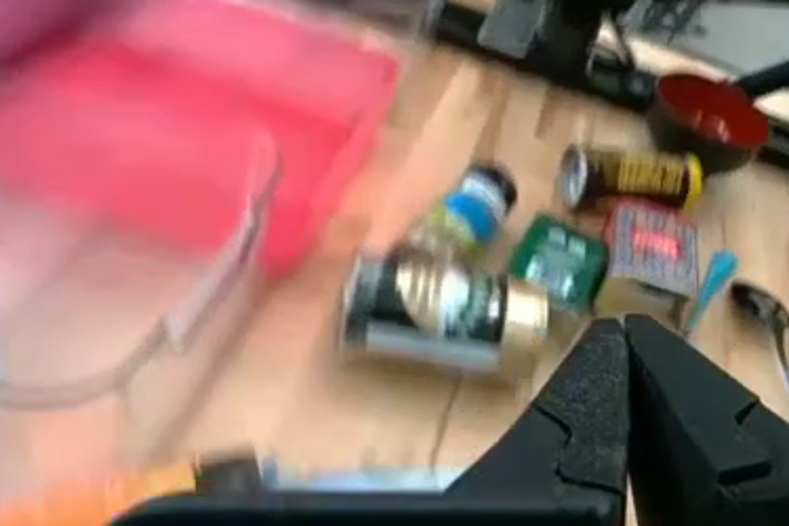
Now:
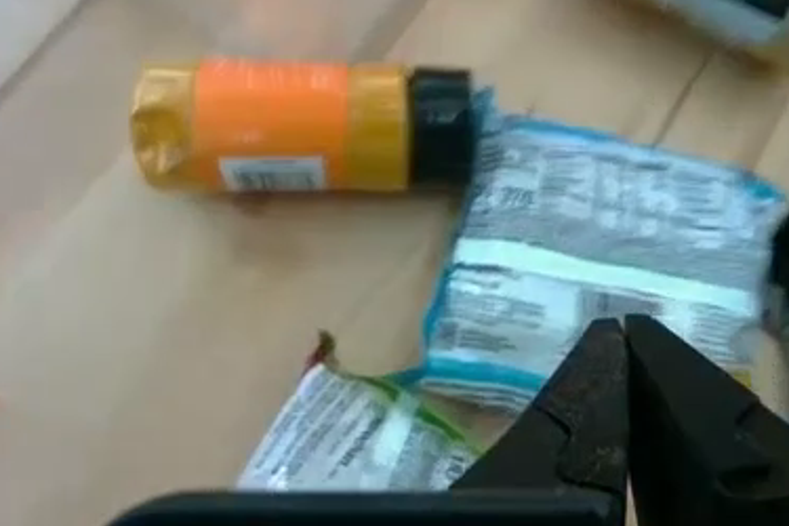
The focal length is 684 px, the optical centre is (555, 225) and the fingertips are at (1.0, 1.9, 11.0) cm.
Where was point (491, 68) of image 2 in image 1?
[273, 442]
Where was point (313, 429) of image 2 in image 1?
out of view
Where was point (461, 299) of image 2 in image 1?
out of view
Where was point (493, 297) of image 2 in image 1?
out of view
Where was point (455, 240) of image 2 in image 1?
out of view
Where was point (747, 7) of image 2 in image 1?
[473, 342]
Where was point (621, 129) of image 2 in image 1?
[398, 463]
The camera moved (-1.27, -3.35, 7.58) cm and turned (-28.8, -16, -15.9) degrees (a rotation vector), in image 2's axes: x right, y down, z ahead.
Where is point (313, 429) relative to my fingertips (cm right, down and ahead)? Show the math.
Match in image 1: out of view, so can't triangulate
Depth by eye: about 21.1 cm
Right of the camera = (x - centre x) * depth / focal length = (313 - 555) * 21.1 / 684 = -7.5 cm
Down from the camera = (y - centre y) * depth / focal length = (429 - 225) * 21.1 / 684 = 6.3 cm
From the fingertips = (right, down, depth) - fingertips = (-7.5, 6.3, 21.1) - (1.0, 1.9, 11.0) = (-8.5, 4.4, 10.1) cm
Between the fingers? no
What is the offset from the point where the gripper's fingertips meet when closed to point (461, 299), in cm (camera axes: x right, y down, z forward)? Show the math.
Match in image 1: out of view, so can't triangulate
Depth by eye: about 24.6 cm
Right of the camera = (x - centre x) * depth / focal length = (461 - 555) * 24.6 / 684 = -3.4 cm
Down from the camera = (y - centre y) * depth / focal length = (299 - 225) * 24.6 / 684 = 2.7 cm
From the fingertips = (right, down, depth) - fingertips = (-3.4, 2.7, 24.6) - (1.0, 1.9, 11.0) = (-4.4, 0.8, 13.6) cm
Between the fingers? no
